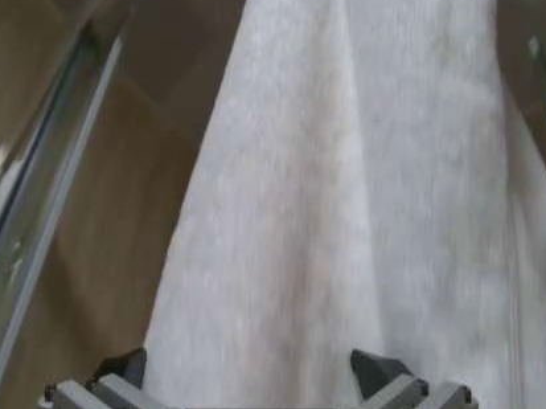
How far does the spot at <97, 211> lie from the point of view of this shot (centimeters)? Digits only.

93.1

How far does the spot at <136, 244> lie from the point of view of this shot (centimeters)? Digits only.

98.2

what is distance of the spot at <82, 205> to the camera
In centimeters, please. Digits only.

91.0

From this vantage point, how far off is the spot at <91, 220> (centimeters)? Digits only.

91.7

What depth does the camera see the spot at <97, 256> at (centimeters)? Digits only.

90.2

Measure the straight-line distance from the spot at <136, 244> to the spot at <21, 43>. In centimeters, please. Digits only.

41.5

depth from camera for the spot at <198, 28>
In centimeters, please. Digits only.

97.5

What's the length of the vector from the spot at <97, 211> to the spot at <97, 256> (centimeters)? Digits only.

8.0

